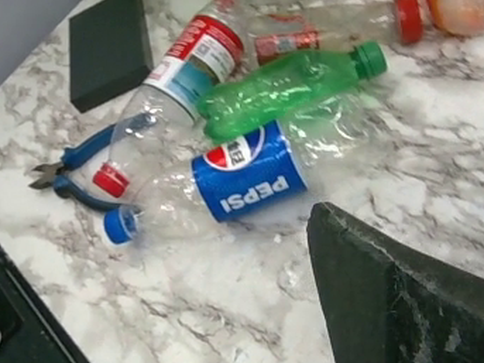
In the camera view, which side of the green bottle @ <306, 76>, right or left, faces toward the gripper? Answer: Left.
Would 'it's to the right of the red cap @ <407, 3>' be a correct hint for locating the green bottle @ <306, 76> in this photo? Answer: No.
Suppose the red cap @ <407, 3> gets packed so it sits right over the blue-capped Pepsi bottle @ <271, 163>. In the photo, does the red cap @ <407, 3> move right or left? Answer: Left.
